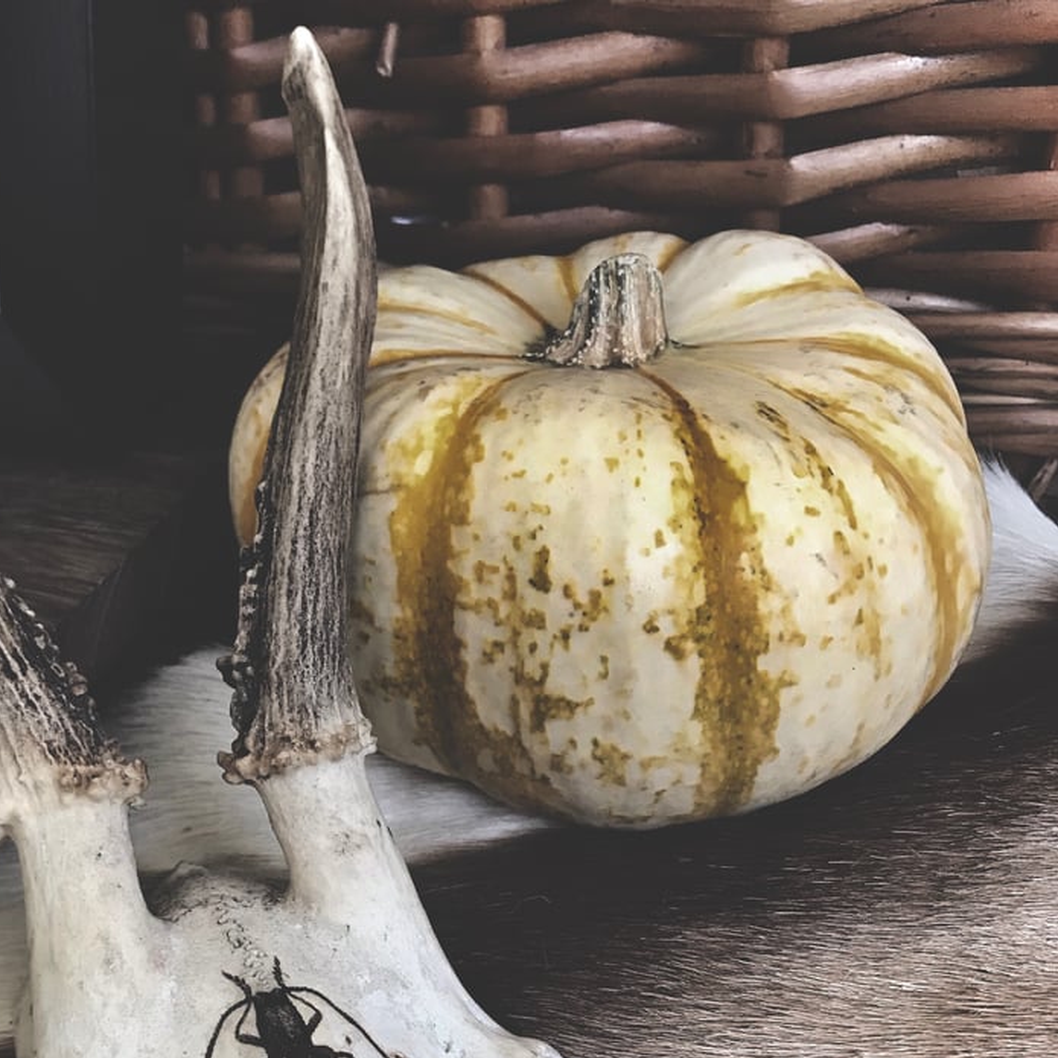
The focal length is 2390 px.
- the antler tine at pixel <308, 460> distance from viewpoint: 358 mm.
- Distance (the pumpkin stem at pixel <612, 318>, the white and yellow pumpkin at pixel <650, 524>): 47 mm.
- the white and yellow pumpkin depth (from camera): 375 mm.
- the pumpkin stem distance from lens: 403 mm.
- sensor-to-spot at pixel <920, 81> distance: 443 mm.
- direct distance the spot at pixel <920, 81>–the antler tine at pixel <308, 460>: 164 mm.
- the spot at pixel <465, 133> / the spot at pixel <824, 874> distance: 164 mm.
